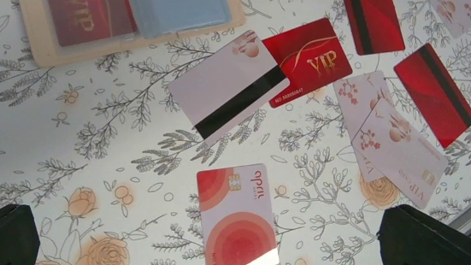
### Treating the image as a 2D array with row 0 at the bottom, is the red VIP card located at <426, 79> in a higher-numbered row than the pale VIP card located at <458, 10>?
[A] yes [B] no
[B] no

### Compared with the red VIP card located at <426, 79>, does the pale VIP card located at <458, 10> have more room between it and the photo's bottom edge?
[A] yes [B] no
[A] yes

